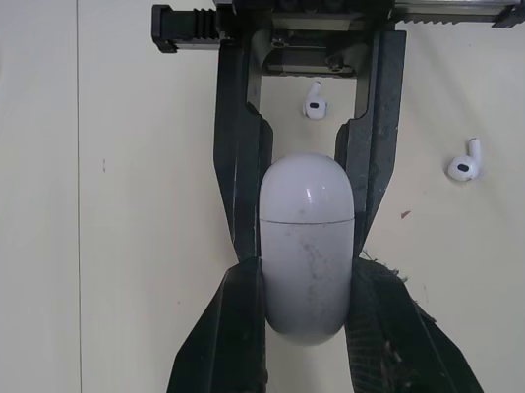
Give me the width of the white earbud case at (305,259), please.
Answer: 20 millimeters
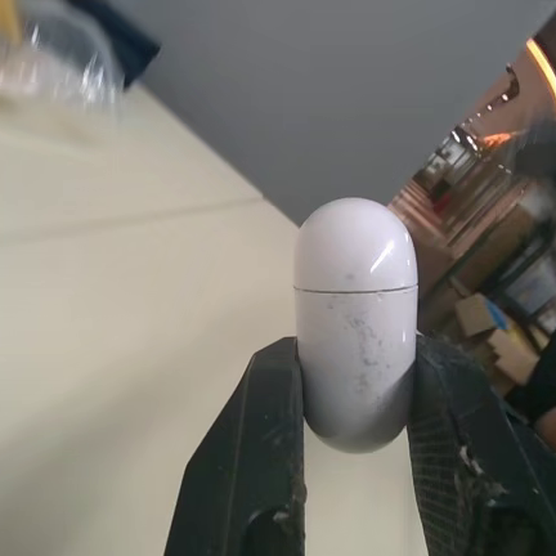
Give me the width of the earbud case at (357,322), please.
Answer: 20 millimeters
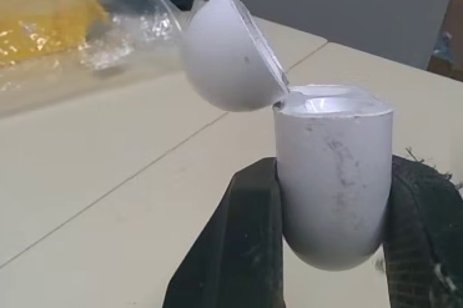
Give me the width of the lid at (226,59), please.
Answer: 16 millimeters
